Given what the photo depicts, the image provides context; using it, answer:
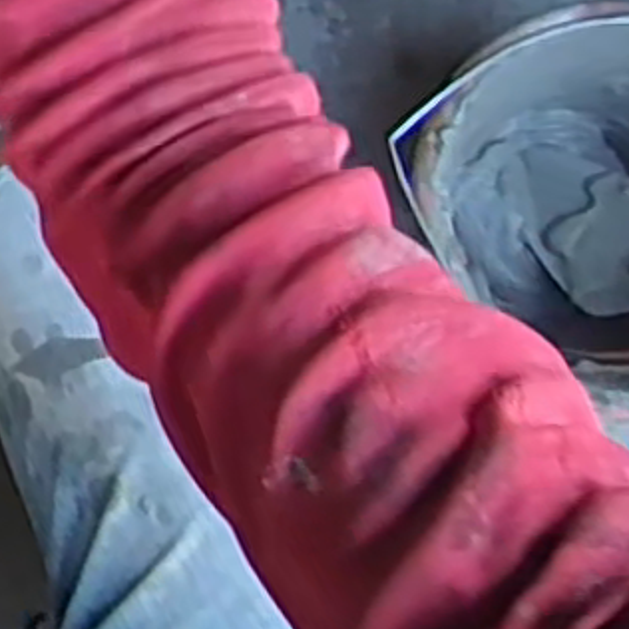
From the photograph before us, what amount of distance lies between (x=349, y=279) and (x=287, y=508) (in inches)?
2.17

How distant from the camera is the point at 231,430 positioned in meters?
0.30

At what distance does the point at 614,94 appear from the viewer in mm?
843

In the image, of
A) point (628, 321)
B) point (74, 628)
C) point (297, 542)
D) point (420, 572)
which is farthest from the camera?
point (628, 321)

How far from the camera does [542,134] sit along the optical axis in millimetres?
897

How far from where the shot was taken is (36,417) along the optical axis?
0.64m

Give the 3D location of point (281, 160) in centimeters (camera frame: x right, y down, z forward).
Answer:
(-0.8, -3.9, 31.7)

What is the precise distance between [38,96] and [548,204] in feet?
1.97

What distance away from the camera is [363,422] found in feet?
0.93

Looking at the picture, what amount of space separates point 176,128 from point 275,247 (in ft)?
0.16

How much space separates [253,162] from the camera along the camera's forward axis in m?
0.32

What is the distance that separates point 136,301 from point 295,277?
0.05 metres

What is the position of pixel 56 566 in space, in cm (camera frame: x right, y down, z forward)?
(-13.3, 12.9, 65.3)

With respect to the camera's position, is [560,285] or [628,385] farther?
[560,285]

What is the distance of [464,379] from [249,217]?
0.06 meters

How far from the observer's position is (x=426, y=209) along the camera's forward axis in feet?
2.44

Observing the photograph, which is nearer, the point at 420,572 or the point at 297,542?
the point at 420,572

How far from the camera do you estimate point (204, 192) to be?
0.31m

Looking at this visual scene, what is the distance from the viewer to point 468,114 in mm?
777

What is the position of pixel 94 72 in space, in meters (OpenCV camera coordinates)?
(-0.058, -0.064, 0.324)

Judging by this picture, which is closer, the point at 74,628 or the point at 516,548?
the point at 516,548

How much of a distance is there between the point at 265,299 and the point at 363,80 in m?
0.65

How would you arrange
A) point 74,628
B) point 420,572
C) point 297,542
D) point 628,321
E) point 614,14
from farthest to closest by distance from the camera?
point 628,321, point 614,14, point 74,628, point 297,542, point 420,572
